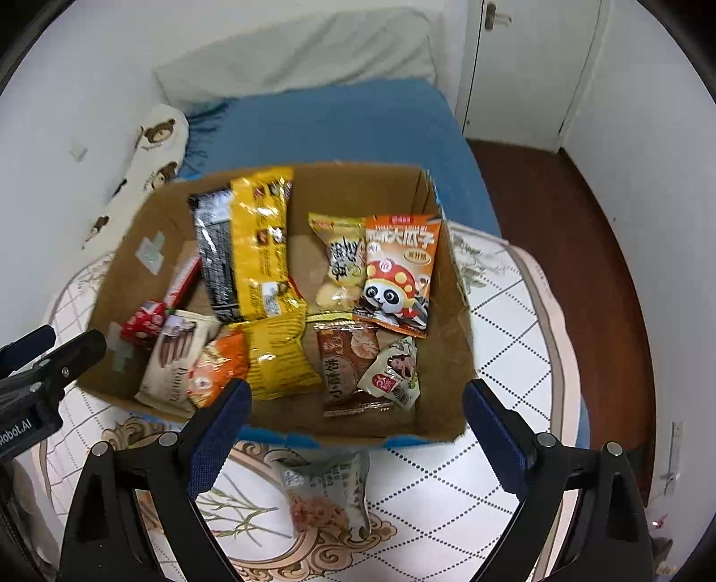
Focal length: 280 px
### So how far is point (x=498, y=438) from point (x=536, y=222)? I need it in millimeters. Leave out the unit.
1548

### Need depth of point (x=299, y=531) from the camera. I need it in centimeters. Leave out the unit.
18.4

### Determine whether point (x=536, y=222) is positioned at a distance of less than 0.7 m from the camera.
no

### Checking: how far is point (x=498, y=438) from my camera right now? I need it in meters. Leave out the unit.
0.074

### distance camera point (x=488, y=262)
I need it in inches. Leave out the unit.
13.3

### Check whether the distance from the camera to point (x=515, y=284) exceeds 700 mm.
no

